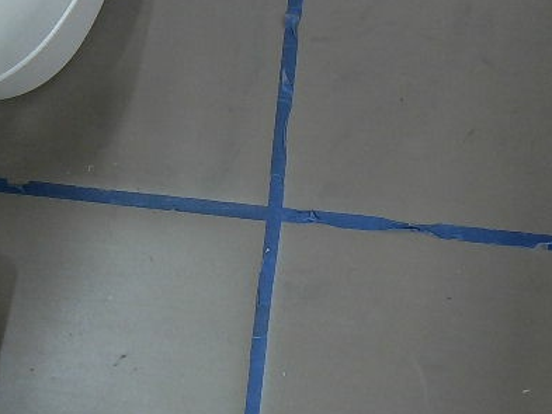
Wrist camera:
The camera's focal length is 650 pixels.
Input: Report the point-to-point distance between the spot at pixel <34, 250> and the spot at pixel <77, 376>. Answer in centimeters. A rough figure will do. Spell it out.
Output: Nine centimetres
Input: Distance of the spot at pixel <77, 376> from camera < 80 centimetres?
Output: Yep
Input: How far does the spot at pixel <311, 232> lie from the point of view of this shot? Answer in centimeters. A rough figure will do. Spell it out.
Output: Forty-four centimetres
